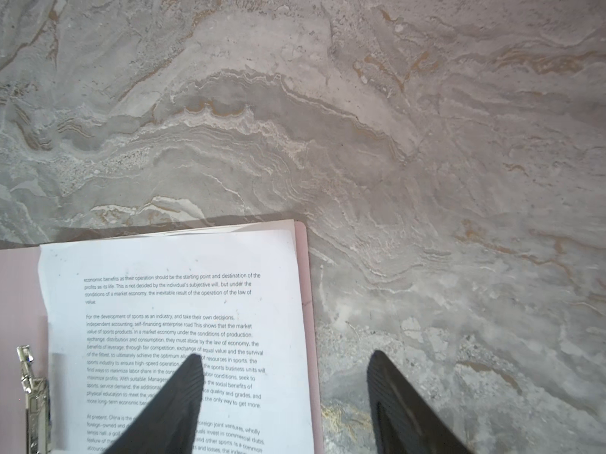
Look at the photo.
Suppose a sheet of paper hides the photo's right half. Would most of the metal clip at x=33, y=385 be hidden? no
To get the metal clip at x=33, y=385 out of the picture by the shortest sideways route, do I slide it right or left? left
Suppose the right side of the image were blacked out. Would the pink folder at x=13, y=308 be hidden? no
